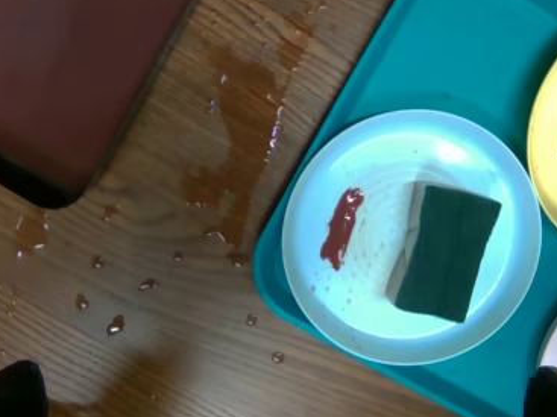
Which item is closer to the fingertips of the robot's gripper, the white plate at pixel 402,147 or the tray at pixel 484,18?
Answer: The white plate
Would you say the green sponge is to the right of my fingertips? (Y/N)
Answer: Y
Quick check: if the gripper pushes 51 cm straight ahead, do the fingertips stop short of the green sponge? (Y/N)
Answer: N
